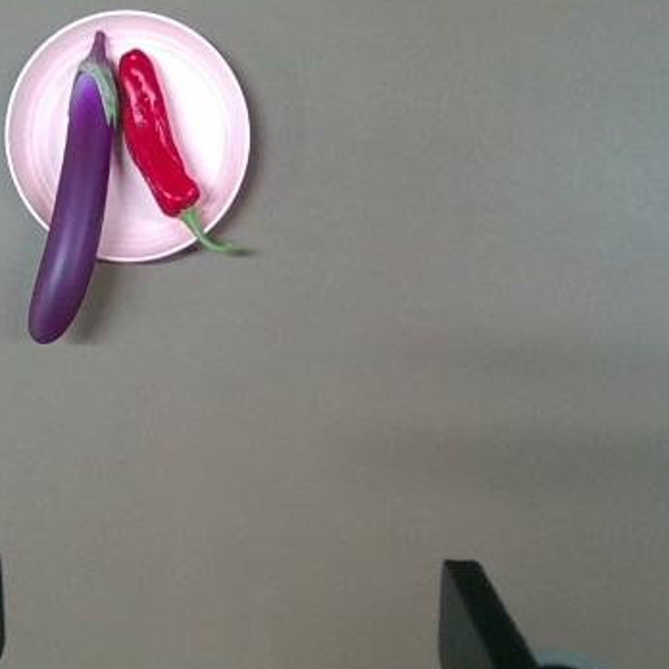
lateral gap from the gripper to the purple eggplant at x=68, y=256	Left 14.4 cm.
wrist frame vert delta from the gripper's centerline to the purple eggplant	Up 7.6 cm.
